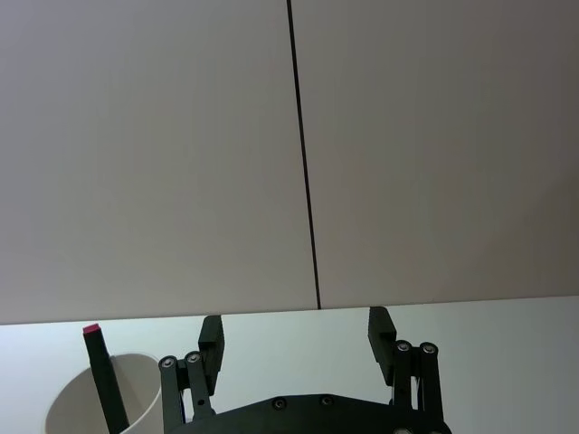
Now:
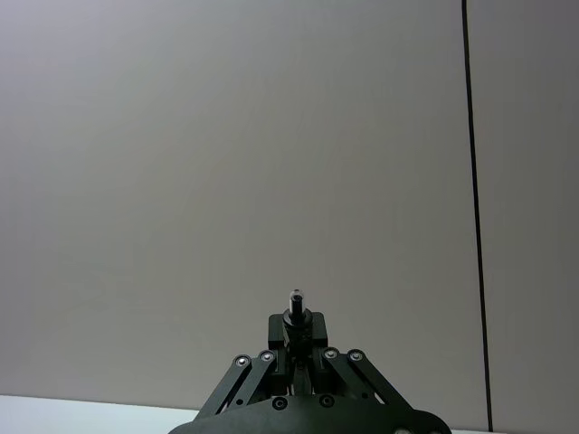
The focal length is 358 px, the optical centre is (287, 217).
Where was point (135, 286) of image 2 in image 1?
out of view
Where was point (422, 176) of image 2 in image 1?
[251, 87]
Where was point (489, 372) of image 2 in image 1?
[317, 262]
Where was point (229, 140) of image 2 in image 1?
[50, 40]
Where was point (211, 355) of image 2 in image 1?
[72, 269]
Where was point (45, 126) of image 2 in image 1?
out of view
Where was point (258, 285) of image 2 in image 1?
[108, 198]
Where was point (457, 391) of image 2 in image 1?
[293, 280]
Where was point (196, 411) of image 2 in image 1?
[67, 322]
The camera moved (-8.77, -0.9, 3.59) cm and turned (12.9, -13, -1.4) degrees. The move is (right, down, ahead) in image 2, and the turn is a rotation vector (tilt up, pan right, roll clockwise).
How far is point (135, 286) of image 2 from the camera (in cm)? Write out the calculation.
Same point in image 1: out of view, so can't triangulate
Estimated depth ≈ 52.5 cm
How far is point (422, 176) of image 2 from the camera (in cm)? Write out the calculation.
Same point in image 1: (251, 87)
Lens distortion: small
Without the rotation = (251, 87) rotated by (-12.9, 13, 1.4) degrees = (335, 173)
Disparity in x = 335 - 422 = -87 px
Pixels from centre = 335 - 287 = 48 px
Depth = (focal length · move right - pixels from centre · move ahead) / disparity = (358 · (-8.77) - 48 · 3.59) / (-87) = (-3139.66 - 172.32) / (-87) = -3311.98 / (-87) = 38.1 cm
